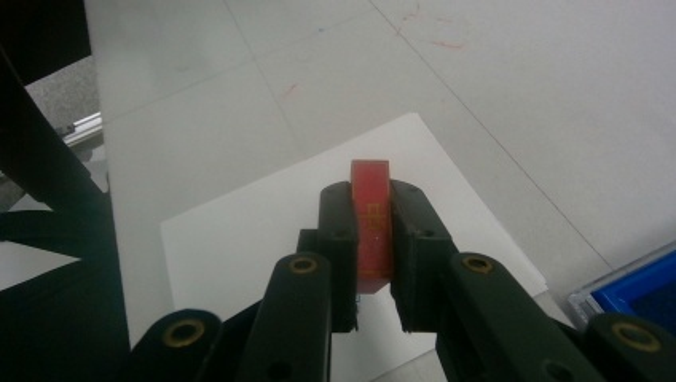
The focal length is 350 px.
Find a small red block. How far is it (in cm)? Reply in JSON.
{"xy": [370, 209], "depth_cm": 9.7}
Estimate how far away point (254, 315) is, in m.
0.07
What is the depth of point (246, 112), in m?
0.21
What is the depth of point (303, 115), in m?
0.20
